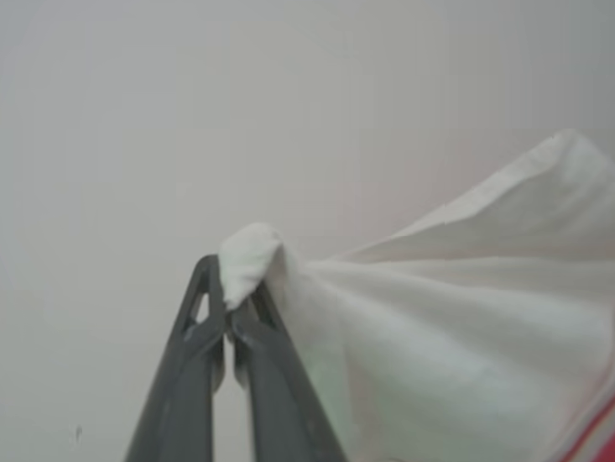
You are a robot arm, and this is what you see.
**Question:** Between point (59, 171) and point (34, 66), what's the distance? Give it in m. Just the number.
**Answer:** 0.092

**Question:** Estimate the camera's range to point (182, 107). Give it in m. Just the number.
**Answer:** 0.338

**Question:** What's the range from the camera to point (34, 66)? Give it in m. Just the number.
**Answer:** 0.302

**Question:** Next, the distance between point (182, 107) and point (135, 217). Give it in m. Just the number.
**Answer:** 0.105

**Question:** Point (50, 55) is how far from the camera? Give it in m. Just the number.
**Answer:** 0.305

